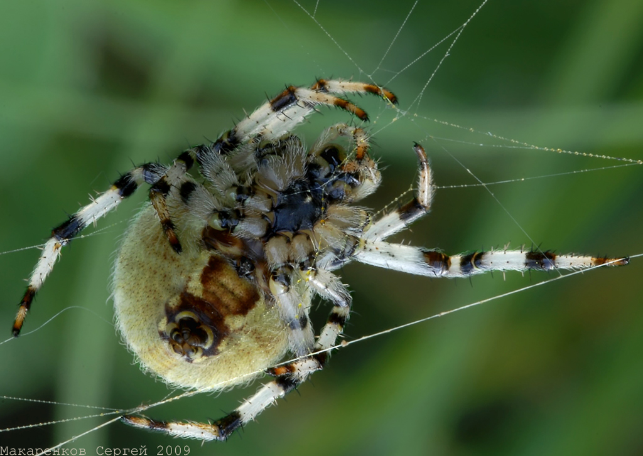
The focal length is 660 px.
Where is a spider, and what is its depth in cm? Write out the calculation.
Pixel: (260, 250)
Opposite edges: (12, 331), (625, 259)
Size in the image = sqrt((625 - 12)**2 + (331 - 259)**2) = 617 px
Real size ~ 3.0 cm
Distance from the camera = focal length * real size / size in the image = 660 * 3.0 / 617 = 3.2 cm
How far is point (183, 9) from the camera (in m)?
0.039
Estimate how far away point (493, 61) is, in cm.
4.0
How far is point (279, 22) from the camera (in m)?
0.039
